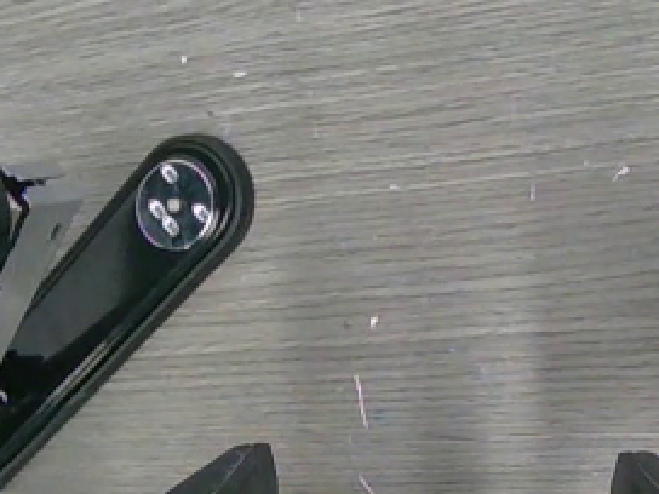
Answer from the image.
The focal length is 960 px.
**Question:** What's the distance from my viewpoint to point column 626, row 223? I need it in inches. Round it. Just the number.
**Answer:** 10

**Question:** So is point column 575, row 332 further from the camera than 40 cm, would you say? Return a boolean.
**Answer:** False

